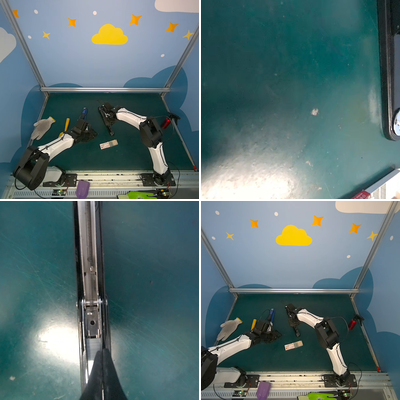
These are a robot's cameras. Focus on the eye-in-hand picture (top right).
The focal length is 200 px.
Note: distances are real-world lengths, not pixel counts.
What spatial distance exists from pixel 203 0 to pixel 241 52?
0.097 ft

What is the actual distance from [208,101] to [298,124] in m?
0.061

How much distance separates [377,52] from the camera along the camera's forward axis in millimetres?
183

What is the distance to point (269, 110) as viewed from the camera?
138mm

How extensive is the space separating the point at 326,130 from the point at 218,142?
8.0 cm

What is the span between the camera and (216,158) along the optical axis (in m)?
0.125

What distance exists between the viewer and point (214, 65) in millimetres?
119

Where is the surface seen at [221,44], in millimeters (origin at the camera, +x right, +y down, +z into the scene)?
(-43, -28, 119)

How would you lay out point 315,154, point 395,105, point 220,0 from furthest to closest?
point 395,105 → point 315,154 → point 220,0

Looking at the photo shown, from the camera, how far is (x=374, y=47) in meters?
0.180

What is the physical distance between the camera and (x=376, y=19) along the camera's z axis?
0.176 meters

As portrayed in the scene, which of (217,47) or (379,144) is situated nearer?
(217,47)

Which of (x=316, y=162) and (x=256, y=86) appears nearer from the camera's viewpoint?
(x=256, y=86)

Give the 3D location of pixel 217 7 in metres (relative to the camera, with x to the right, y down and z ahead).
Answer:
(-0.043, -0.047, 0.116)

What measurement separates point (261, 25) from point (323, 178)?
12.2 cm

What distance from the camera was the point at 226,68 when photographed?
0.122 m

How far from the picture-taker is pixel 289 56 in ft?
0.457

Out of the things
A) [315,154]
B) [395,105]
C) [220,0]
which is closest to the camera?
[220,0]

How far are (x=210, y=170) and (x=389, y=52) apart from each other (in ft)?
0.536

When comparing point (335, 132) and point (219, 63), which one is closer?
point (219, 63)

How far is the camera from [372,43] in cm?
17.7

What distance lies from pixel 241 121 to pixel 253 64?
0.033m

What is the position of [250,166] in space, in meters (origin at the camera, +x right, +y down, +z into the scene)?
(-0.032, 0.041, 0.136)
